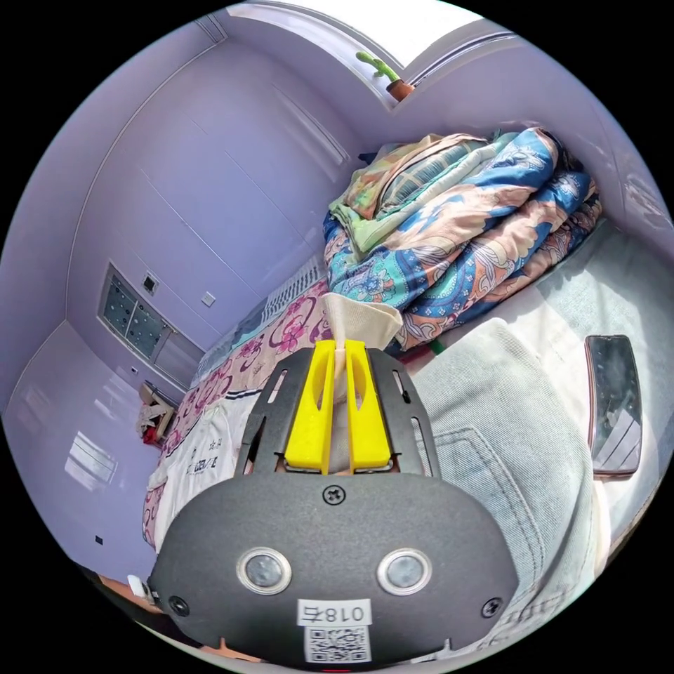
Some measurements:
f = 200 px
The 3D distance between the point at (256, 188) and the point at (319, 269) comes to 793 mm.
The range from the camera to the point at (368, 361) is 104 mm.
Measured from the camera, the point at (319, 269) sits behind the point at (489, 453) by 990 mm.
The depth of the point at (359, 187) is 634 mm.
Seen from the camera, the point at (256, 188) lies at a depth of 1064 mm.
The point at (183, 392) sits 2077 mm from the camera.
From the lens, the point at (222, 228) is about 1188 mm away.
